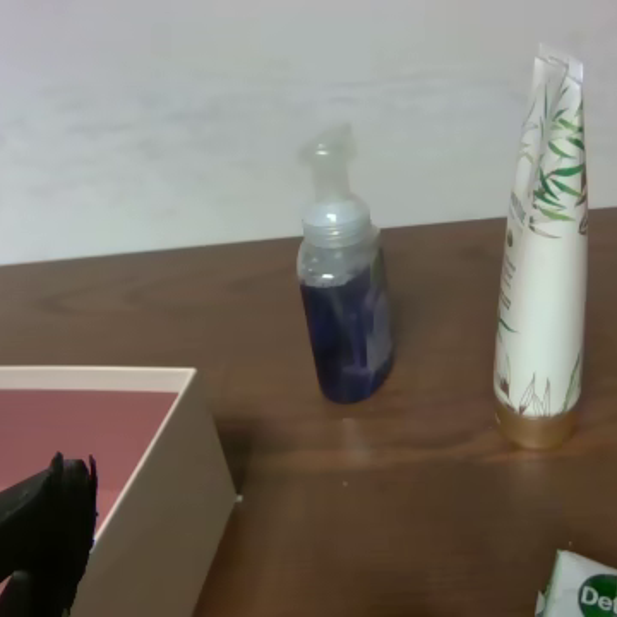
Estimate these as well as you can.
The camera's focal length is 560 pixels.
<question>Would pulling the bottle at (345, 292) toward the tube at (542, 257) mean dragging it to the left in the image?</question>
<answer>no</answer>
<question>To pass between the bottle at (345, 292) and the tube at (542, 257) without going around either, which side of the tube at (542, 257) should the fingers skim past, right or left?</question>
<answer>left</answer>
